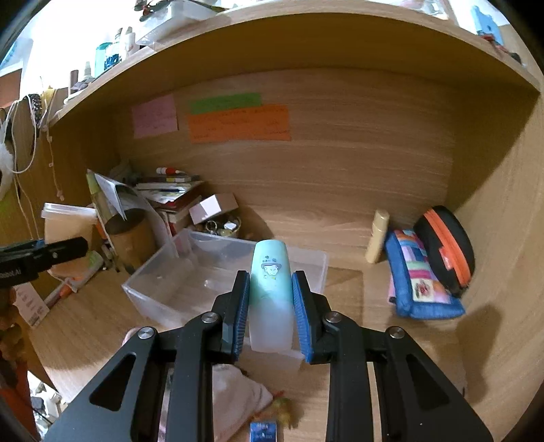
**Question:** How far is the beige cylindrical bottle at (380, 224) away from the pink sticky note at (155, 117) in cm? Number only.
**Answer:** 51.6

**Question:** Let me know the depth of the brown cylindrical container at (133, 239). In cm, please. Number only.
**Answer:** 32.1

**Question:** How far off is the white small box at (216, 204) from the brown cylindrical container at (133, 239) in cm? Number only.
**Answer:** 17.0

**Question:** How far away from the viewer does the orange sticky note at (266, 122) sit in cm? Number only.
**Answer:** 34.1

